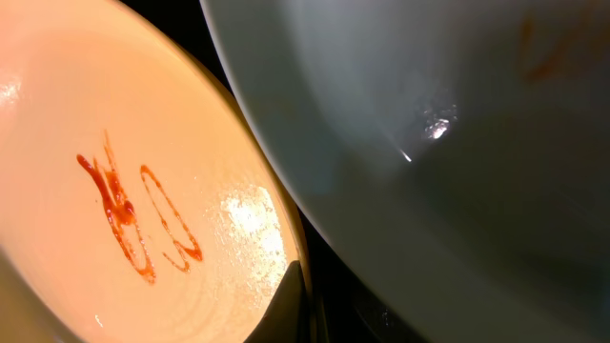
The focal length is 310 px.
Q1. At which pixel can you see the mint-blue plate, and how far away, in cm?
A1. 457,143, 6.8 centimetres

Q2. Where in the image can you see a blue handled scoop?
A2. No blue handled scoop in view, so I can't say.

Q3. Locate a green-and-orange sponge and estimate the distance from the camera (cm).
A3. This photo doesn't show any green-and-orange sponge.

Q4. how far is pixel 200,123 from pixel 131,116 in real life
[cm] Reply in plain English.
A4. Somewhere around 3.1 centimetres.

